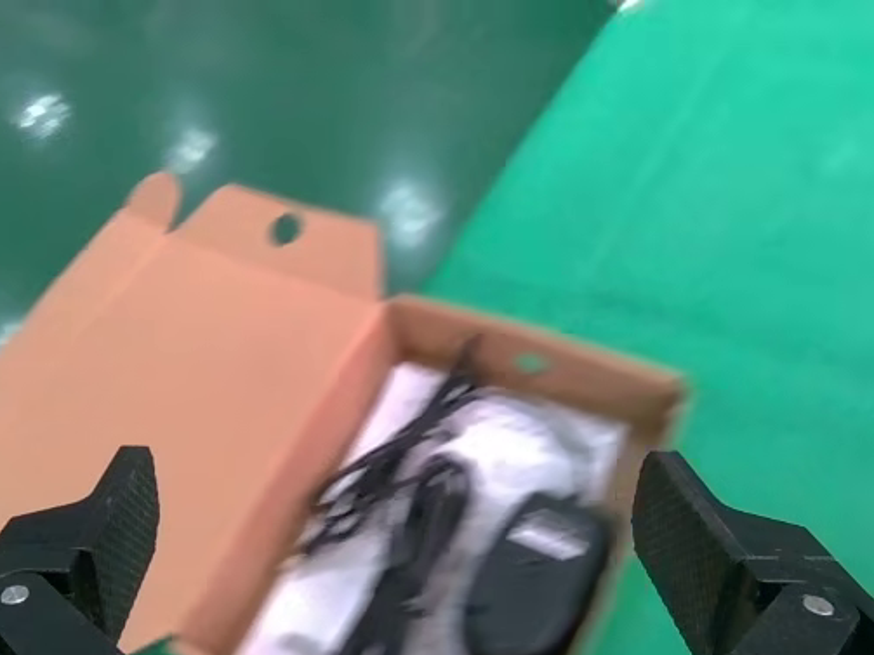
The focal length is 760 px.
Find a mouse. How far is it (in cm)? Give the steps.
Pixel: (537, 582)
Edges: (482, 563), (584, 611)
Span in the image = √((584 - 482)² + (611 - 563)²) = 113 px
Real span ≈ 5.0 cm
Distance = focal length · real span / span in the image = 760 · 5.0 / 113 = 33.6 cm
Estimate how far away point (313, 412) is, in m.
0.408
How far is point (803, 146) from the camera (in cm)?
47.0
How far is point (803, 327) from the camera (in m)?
0.411
